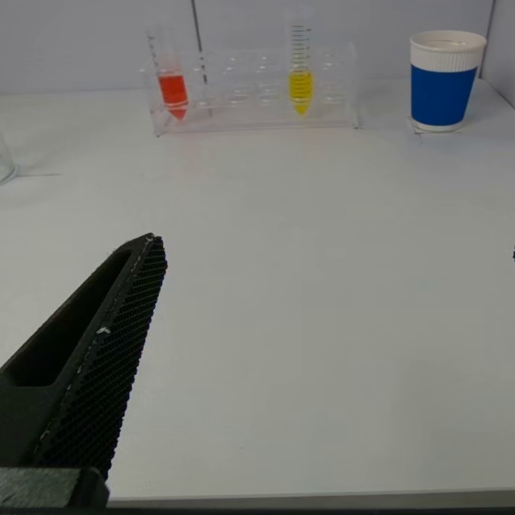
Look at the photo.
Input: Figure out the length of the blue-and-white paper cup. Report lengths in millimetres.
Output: Probably 107 millimeters.
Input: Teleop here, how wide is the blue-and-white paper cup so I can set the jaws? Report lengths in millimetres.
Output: It's about 63 millimeters across.
